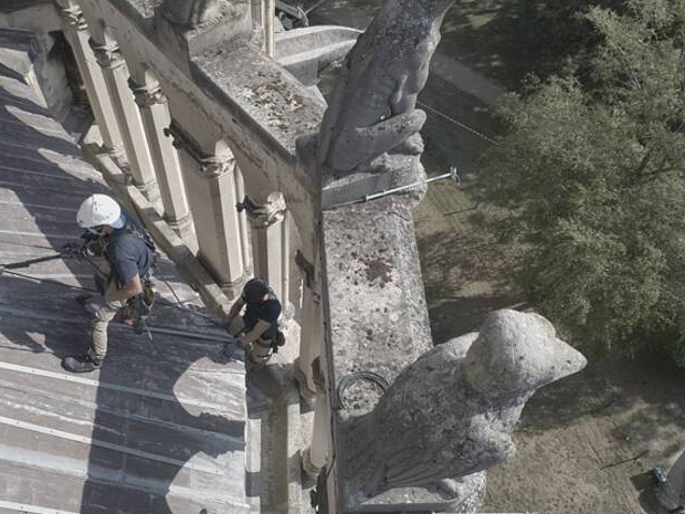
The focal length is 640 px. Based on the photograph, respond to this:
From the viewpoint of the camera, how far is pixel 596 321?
15941 mm

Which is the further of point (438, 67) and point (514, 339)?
point (438, 67)

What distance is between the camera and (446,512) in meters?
5.36

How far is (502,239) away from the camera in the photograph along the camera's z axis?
59.6 ft

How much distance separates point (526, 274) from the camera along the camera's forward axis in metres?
17.9

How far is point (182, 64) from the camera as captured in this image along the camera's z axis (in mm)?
9132

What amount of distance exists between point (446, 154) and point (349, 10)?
1011cm

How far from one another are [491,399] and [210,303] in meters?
9.88

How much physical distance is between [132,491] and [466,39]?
25.6 m

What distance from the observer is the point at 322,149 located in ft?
22.4

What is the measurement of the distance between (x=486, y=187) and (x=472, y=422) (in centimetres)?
1589

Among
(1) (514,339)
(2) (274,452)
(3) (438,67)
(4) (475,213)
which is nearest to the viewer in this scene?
(1) (514,339)

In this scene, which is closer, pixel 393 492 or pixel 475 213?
pixel 393 492

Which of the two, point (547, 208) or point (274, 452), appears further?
point (547, 208)

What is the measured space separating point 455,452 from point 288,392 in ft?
26.0

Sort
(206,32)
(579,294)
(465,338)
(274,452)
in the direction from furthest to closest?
(579,294)
(274,452)
(206,32)
(465,338)

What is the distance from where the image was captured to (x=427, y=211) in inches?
860

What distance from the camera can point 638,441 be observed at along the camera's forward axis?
17485 millimetres

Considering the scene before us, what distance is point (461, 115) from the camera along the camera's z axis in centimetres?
2488

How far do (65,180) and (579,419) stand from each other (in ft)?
47.3

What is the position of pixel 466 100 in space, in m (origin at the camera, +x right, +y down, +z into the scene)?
(4.77, -6.06, 25.46)

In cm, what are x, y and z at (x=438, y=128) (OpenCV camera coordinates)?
(351, -475, 2431)

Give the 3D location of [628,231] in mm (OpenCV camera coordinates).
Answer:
(6607, -589, 15617)
